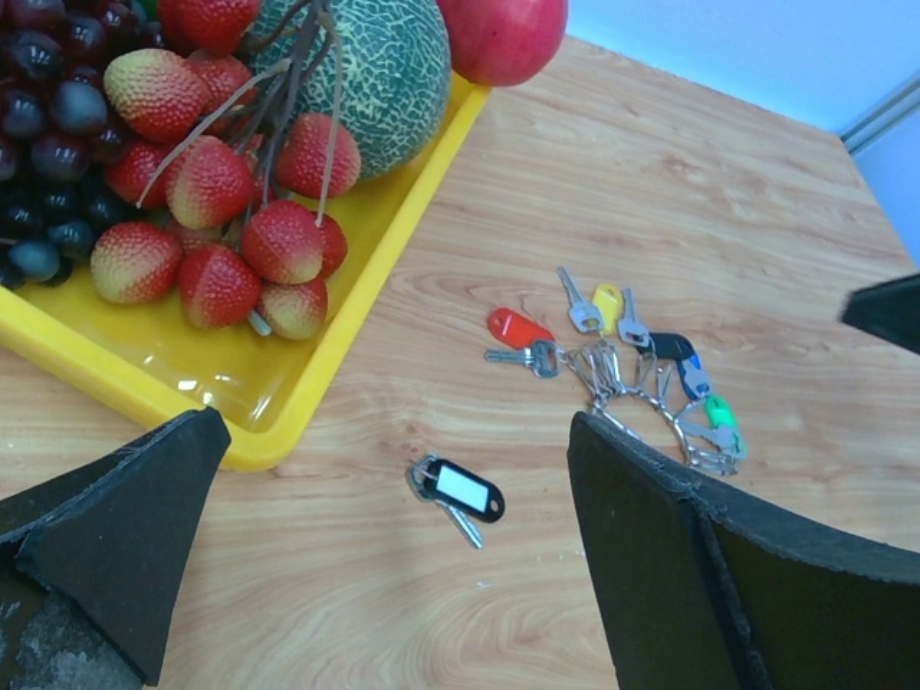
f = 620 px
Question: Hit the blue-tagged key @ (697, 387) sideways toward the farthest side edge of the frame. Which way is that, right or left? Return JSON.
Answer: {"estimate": "left"}

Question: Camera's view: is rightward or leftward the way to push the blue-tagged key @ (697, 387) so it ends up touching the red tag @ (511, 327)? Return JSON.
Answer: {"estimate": "leftward"}

